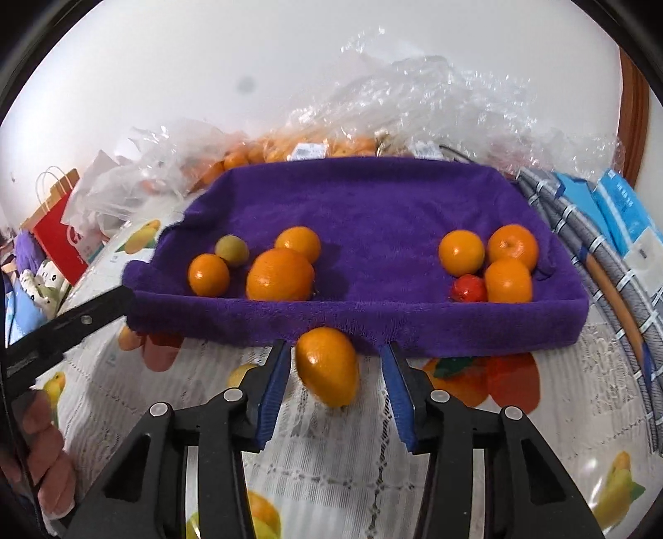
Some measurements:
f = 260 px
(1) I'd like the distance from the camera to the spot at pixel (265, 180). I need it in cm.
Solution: 27.5
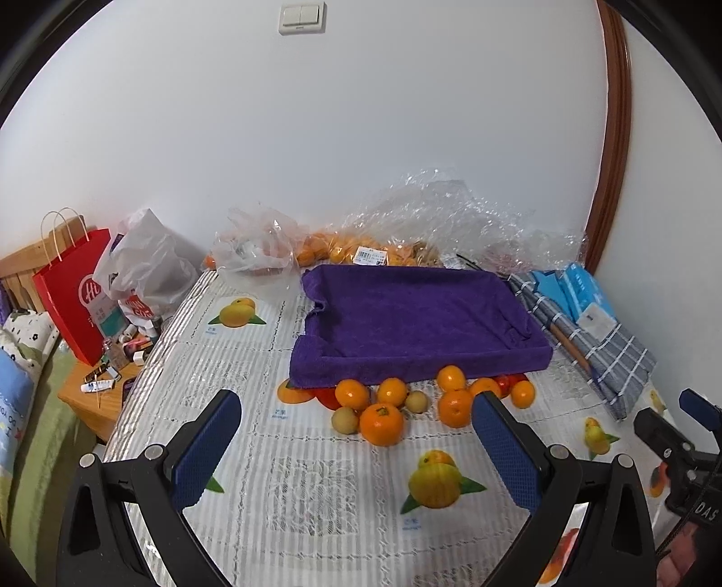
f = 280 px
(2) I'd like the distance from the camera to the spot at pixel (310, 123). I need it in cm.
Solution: 44.8
